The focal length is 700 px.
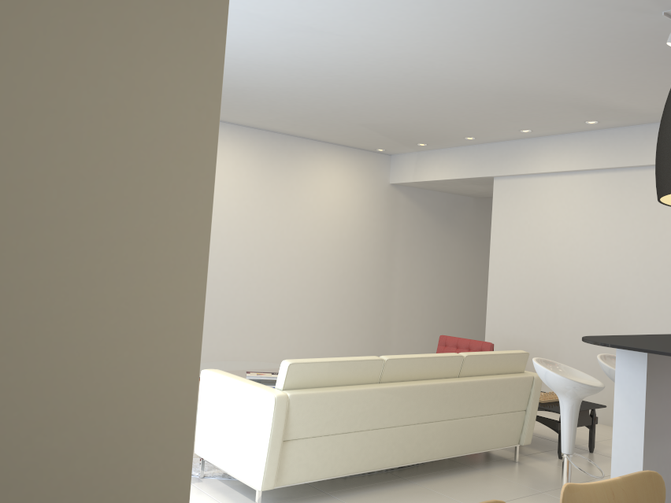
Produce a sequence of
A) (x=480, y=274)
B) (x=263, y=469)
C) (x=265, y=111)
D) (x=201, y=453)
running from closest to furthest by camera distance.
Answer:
(x=263, y=469) < (x=201, y=453) < (x=265, y=111) < (x=480, y=274)

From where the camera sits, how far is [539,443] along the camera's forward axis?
6.45 metres

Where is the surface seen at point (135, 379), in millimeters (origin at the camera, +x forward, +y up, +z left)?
(2057, -368, 579)

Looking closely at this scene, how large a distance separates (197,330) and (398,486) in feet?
10.6

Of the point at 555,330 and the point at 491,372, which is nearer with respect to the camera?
the point at 491,372

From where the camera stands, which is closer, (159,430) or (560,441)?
(159,430)

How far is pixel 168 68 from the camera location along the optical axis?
6.84 ft

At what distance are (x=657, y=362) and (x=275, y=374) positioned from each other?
3.62m

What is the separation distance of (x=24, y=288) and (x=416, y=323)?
916cm

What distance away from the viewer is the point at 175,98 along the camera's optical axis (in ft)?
6.89

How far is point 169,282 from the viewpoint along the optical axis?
2.11 m

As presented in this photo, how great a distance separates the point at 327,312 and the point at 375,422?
5.04 metres

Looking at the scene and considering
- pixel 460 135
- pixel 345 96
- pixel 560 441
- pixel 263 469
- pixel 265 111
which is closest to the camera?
pixel 263 469

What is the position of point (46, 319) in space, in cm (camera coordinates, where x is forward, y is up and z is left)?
(190, -18, 77)

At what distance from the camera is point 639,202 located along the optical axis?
7229mm

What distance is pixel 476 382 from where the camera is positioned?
5.21 m

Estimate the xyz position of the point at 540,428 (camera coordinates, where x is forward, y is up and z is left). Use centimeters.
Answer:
(708, -179, -208)

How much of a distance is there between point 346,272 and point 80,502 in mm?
7963

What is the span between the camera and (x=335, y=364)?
14.7ft

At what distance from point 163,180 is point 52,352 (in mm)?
568

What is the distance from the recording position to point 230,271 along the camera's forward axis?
8.79 m

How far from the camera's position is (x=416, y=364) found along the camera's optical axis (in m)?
4.92

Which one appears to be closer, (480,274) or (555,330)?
(555,330)
